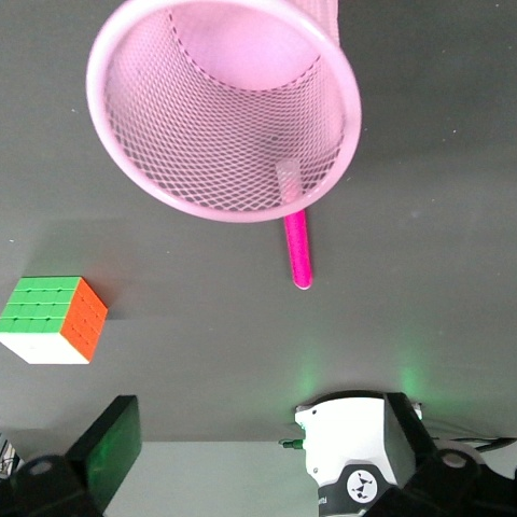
[request] How far do I need to slide sideways to line up with the pink cup at (138, 179)? A rough figure will do.
[reply] left: 5 cm
[request] What horizontal-and-vertical displacement aligns the gripper with the marker at (296, 253)? A rough figure will do.
[reply] right: 2 cm and up: 6 cm
[request] If we only count the gripper's forward direction, how far is the marker at (296, 253) from the fingertips? A rough figure will do.
[reply] 17 cm
[request] wrist camera: gripper needs up or down to point at the pink cup at (138, 179)?
[reply] up
